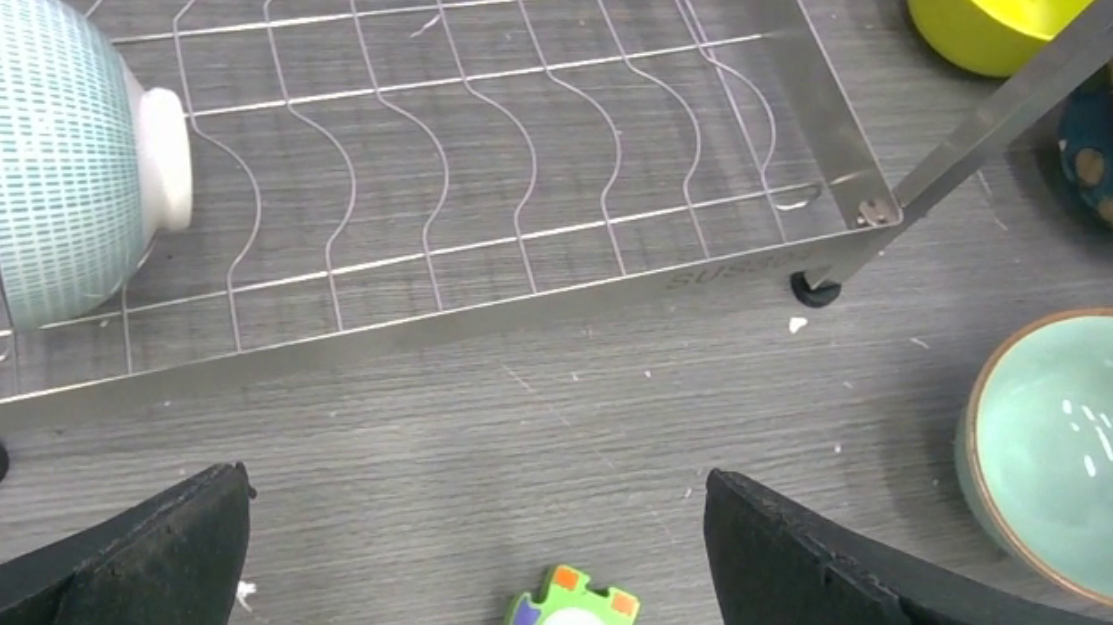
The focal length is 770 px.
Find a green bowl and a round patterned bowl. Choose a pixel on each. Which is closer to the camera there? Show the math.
Green bowl: at (1103, 400), depth: about 34.4 cm
Round patterned bowl: at (83, 150), depth: about 22.9 cm
Compare the depths: 22.9 < 34.4
Answer: round patterned bowl
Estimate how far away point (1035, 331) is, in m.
0.311
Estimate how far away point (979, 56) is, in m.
0.413
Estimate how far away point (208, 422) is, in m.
0.318
